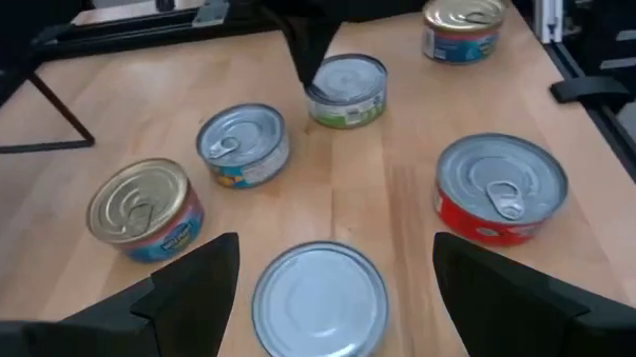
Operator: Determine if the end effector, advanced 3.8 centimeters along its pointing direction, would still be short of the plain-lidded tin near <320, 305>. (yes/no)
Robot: yes
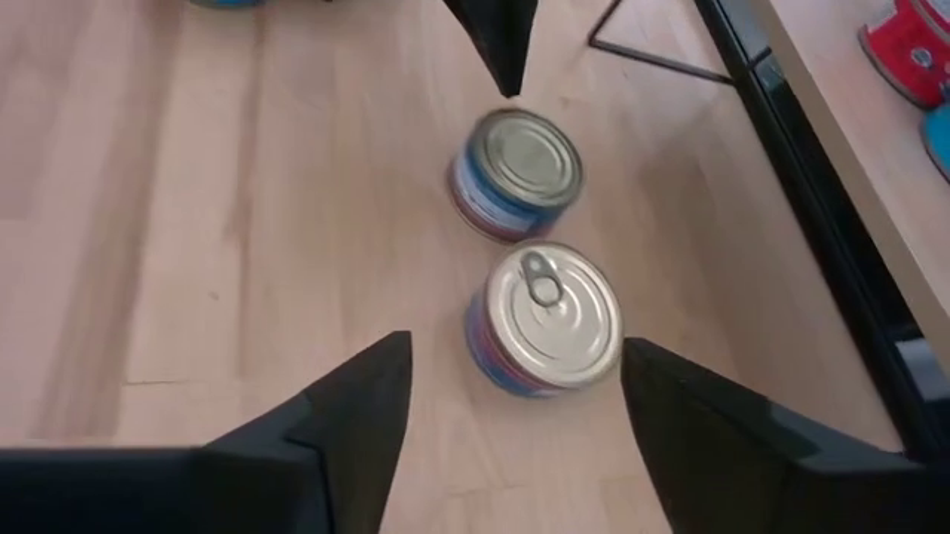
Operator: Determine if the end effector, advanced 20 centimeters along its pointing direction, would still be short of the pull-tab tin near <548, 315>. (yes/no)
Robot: no
